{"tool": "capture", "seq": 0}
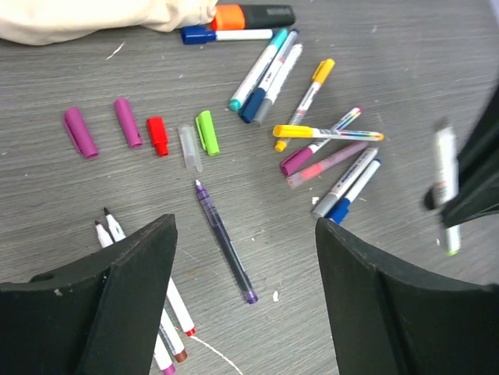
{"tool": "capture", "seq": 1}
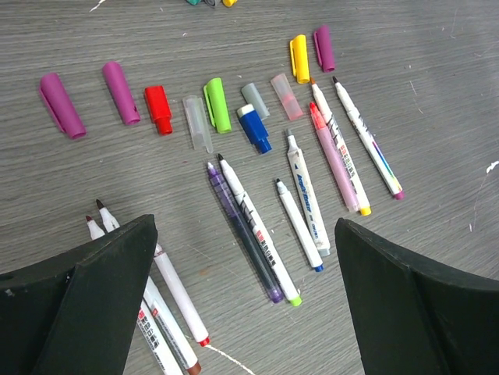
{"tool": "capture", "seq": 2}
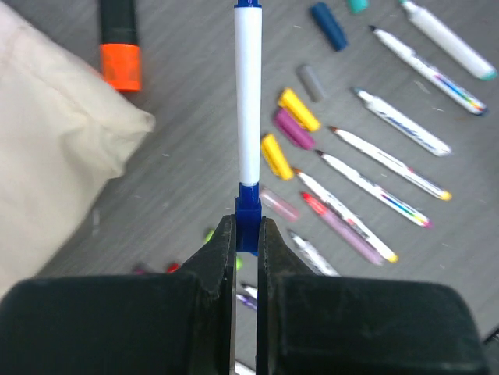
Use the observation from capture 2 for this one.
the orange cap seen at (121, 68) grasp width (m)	0.03
